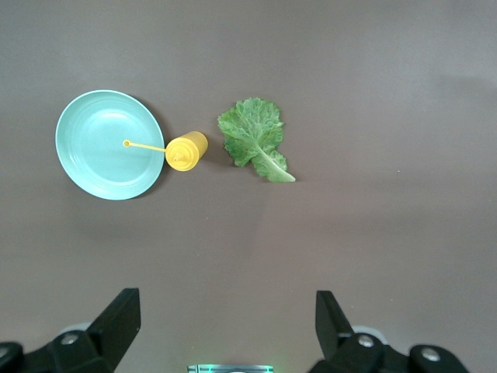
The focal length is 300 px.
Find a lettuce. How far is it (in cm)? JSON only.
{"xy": [252, 140], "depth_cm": 53.8}
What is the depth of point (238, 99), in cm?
54.4
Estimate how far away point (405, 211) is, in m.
0.590
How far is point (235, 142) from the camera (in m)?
0.551
